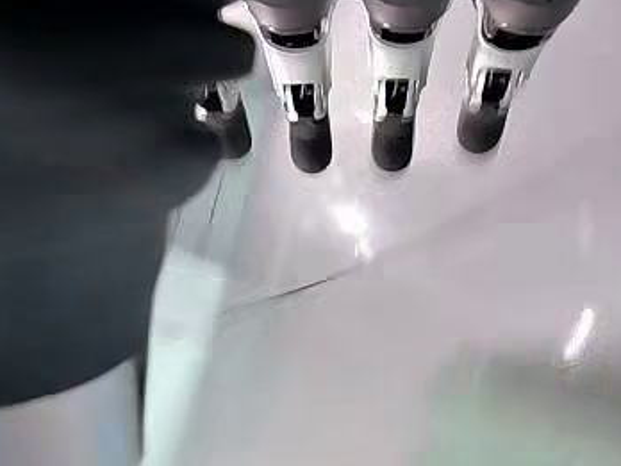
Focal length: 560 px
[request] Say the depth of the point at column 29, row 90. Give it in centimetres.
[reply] roughly 5.2 centimetres
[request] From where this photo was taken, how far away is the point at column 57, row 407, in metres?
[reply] roughly 0.064 metres
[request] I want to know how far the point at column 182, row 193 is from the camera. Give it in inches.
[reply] roughly 2.9 inches
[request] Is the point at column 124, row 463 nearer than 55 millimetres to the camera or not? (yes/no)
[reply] no
